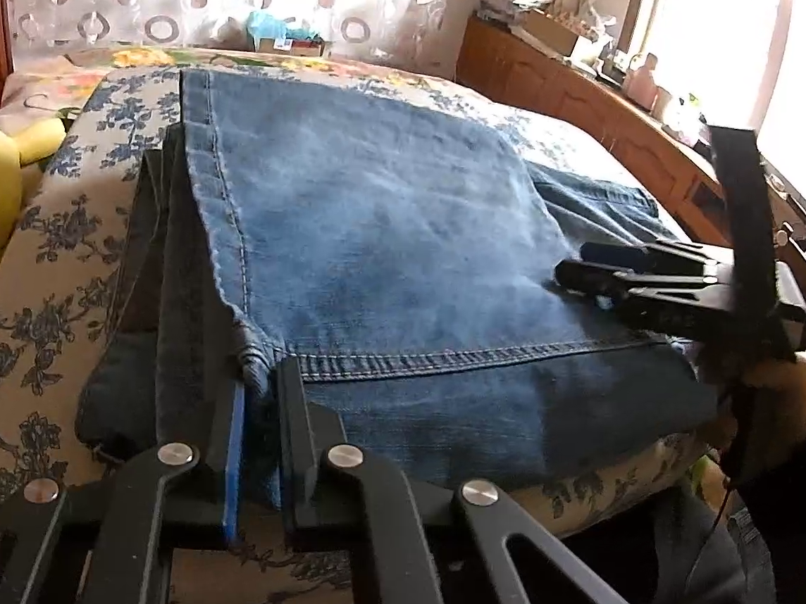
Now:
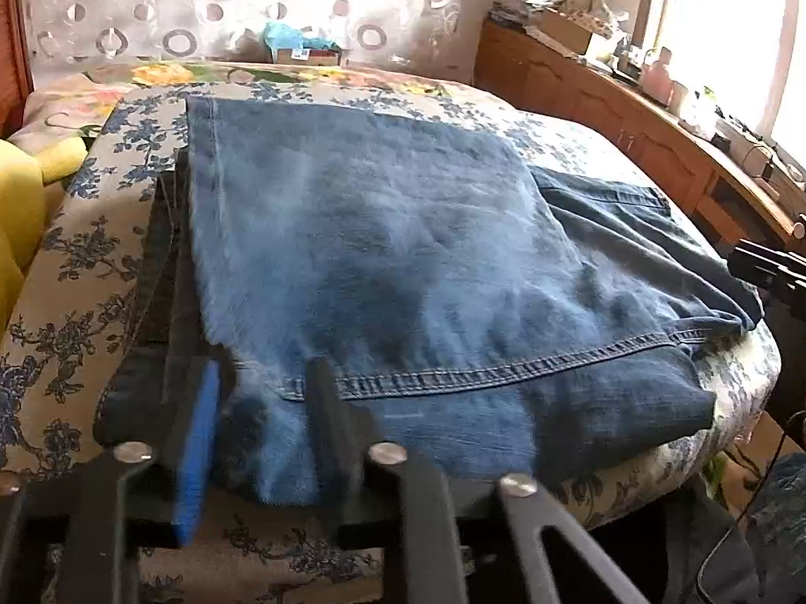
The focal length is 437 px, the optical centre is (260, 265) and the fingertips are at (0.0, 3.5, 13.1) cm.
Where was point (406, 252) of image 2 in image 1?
[406, 237]
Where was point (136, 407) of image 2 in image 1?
[121, 400]
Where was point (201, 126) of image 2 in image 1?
[197, 94]
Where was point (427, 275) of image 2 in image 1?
[426, 264]
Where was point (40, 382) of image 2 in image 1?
[16, 372]
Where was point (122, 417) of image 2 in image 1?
[107, 412]
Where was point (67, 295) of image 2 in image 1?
[45, 277]
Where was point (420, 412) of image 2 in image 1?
[431, 396]
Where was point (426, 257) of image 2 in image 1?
[425, 246]
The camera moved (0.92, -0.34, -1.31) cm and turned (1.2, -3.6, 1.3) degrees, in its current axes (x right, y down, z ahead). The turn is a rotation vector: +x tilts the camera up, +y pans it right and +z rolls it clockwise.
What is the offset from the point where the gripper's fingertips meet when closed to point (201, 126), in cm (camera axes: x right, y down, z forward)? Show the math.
Same point in image 1: (197, 94)
Lens distortion: too large to triangulate
Estimated depth ≈ 22.6 cm
Right of the camera ≈ -3.1 cm
Down from the camera ≈ -7.5 cm
From the fingertips = (right, down, depth) - fingertips = (-3.1, -7.5, 22.6) - (0.0, 3.5, 13.1) = (-3.1, -11.0, 9.5) cm
Would the fingertips close on that exact spot? no
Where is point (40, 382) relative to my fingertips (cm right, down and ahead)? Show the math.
Same point in image 1: (16, 372)
Lens distortion: too large to triangulate
Estimated depth ≈ 17.3 cm
Right of the camera ≈ -9.8 cm
Down from the camera ≈ 5.2 cm
From the fingertips = (right, down, depth) - fingertips = (-9.8, 5.2, 17.3) - (0.0, 3.5, 13.1) = (-9.8, 1.7, 4.2) cm
Would the fingertips close on that exact spot? no
